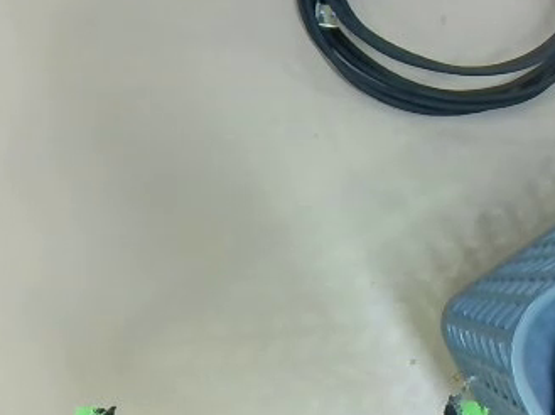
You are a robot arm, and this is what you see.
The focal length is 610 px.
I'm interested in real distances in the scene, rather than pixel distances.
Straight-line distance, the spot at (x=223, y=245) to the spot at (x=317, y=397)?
0.093 m
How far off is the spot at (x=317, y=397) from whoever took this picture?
0.305 m
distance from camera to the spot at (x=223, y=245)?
0.311 m
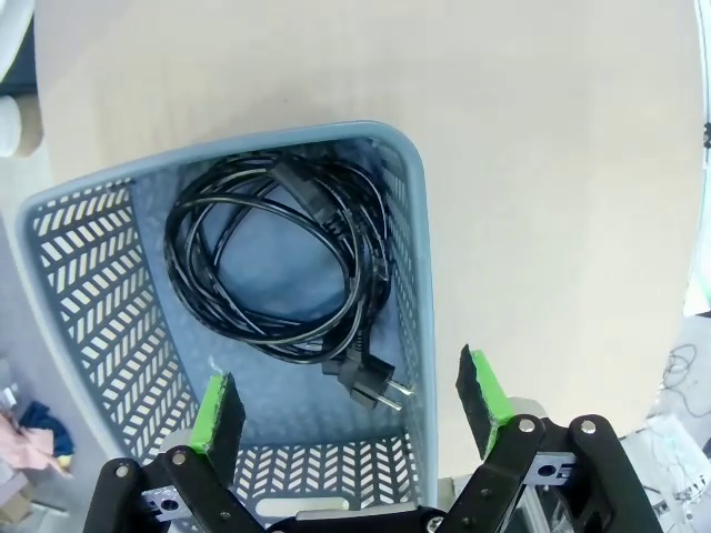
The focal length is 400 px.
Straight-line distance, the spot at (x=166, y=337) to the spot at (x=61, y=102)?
0.228 m
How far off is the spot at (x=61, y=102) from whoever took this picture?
0.255 m
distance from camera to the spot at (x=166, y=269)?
0.308 m
